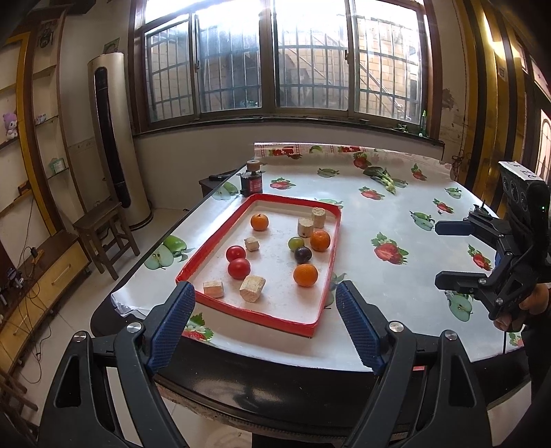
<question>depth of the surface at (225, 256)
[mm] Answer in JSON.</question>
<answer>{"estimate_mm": 359}</answer>
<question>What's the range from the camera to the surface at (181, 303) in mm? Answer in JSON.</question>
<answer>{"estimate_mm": 92}</answer>
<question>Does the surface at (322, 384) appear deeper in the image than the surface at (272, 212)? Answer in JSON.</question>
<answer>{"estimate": false}</answer>
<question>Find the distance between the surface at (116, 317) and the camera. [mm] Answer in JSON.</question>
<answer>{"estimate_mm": 225}</answer>
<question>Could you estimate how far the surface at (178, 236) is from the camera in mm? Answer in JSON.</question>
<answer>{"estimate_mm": 387}</answer>
